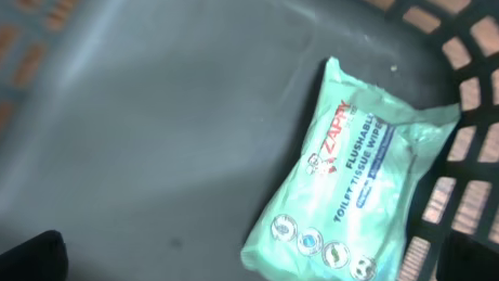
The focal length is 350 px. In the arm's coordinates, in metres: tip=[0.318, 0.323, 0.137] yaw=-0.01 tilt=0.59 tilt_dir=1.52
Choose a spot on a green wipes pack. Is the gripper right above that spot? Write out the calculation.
Green wipes pack: pixel (324, 246)
Spot straight below the gripper: (239, 209)
Gap right in the picture ≈ 0.046 m
Gap up in the picture ≈ -0.017 m
Picture right, in the arm's axes = (cos(yaw), sin(yaw)) = (cos(-0.01), sin(-0.01)) = (1.000, -0.010)
Picture up, in the arm's axes = (-sin(yaw), cos(yaw)) = (0.010, 1.000)
Move = gap right · picture right + gap up · picture up = 0.046 · (1.000, -0.010) + (-0.017) · (0.010, 1.000) = (0.046, -0.017) m
Target = tip + move = (0.318, 0.323) + (0.046, -0.017) = (0.364, 0.306) m
Length of the move = √(0.046² + (-0.017)²) = 0.049 m
Lined up (within 0.02 m)? 0.049 ≥ 0.02, so no
